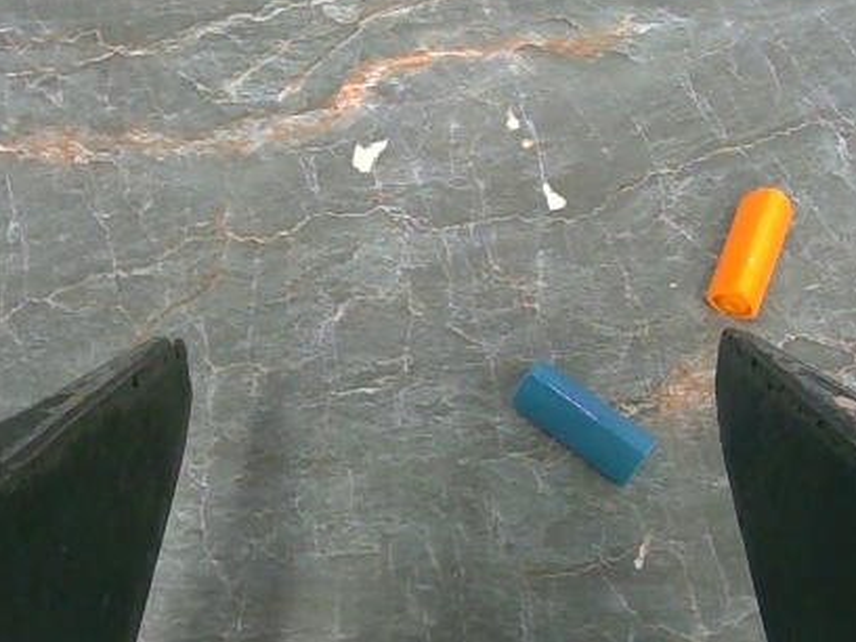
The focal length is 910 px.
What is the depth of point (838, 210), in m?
0.225
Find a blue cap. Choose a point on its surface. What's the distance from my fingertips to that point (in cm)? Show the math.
Where the fingertips would meet: pixel (451, 357), depth ≈ 14.9 cm
Blue cap: pixel (607, 439), depth ≈ 18.8 cm
Ahead = object depth - fingertip depth = 18.8 - 14.9 = 3.9 cm
Right of the fingertips ≈ 3.2 cm
Down from the fingertips ≈ 2.2 cm
Distance = sqrt(ahead^2 + right^2 + down^2) = sqrt(3.9^2 + 3.2^2 + 2.2^2) = 5.5 cm
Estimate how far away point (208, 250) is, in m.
0.214
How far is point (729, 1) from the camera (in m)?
0.255
